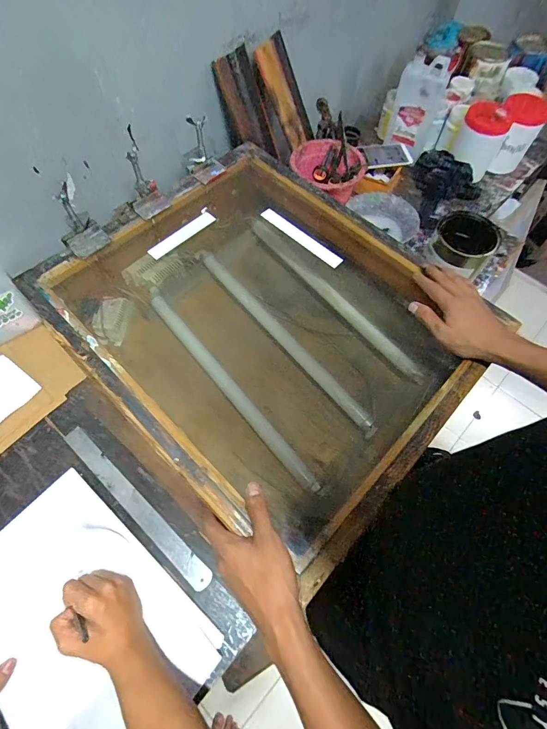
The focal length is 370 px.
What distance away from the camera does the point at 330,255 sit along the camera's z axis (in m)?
0.598

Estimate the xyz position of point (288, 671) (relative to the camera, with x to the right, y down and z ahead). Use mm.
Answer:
(13, 274, 329)

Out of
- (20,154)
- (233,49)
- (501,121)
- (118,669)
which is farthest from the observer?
(501,121)

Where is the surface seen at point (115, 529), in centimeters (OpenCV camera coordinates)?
(-23.1, 24.1, 53.7)

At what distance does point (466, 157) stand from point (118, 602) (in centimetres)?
105.9

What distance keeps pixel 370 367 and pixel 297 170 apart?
43.8 centimetres

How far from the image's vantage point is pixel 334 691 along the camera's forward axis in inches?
12.62

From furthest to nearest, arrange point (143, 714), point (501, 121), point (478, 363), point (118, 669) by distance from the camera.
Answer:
point (501, 121)
point (478, 363)
point (118, 669)
point (143, 714)

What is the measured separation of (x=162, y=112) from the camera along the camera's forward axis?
65.6 cm

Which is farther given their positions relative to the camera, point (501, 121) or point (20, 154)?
point (501, 121)

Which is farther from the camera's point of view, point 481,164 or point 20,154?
point 481,164

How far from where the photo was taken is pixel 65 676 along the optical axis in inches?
18.11

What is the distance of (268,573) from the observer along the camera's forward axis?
1.231 feet

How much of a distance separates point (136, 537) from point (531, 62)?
130.0 cm

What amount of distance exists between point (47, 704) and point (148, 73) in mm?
918

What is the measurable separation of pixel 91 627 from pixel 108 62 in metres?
0.791

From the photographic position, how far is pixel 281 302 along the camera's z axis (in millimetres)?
703

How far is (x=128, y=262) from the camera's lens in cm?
68.1

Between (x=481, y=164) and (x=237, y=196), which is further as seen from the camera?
(x=481, y=164)

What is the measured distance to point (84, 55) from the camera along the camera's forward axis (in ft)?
1.811

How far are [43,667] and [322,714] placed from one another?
380mm

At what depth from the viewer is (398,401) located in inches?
24.71

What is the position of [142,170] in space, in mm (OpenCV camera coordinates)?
(-253, -375, 709)
